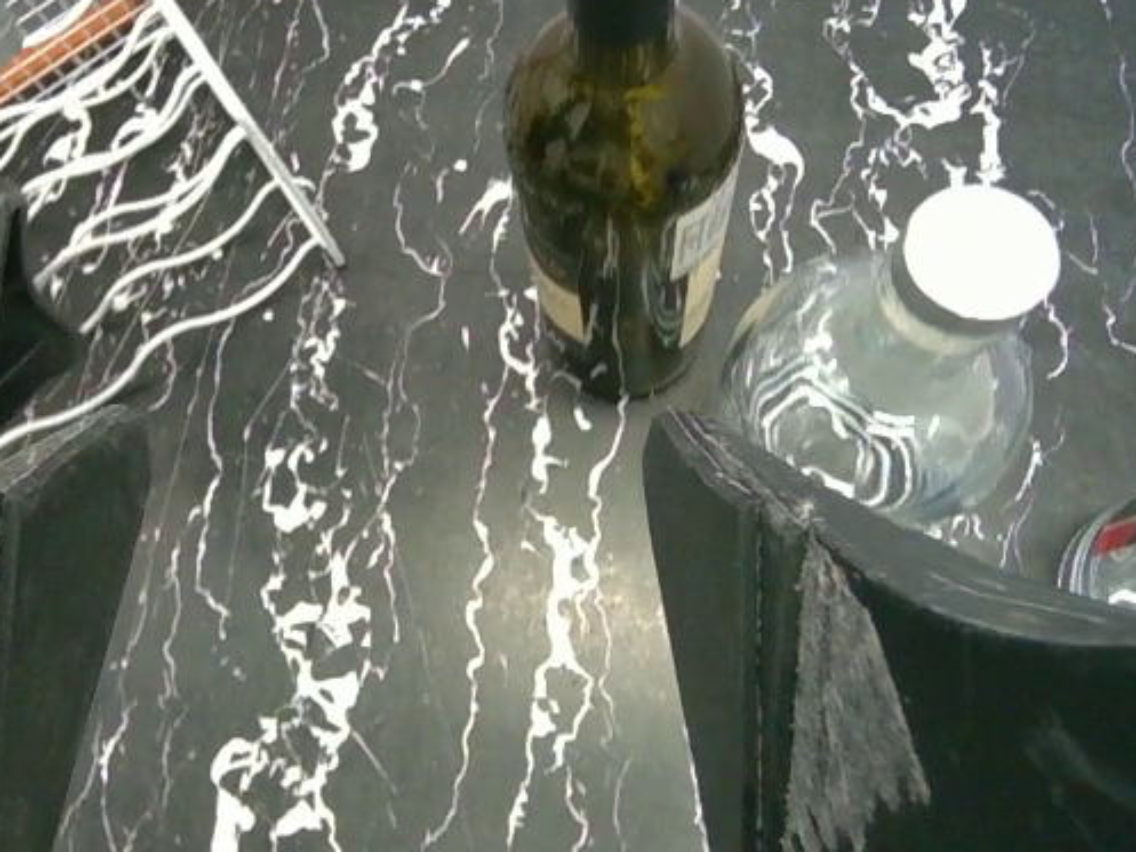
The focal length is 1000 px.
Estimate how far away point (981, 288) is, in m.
0.216
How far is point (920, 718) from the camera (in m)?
0.067
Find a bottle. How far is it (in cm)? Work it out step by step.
Pixel: (627, 99)
Edge pixels: (506, 87), (739, 87)
Span in the image = 739 − 506 = 233 px
True span ≈ 6.9 cm
Depth = focal length × true span / span in the image = 1000 × 6.9 / 233 = 29.6 cm
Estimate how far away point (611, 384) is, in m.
0.443
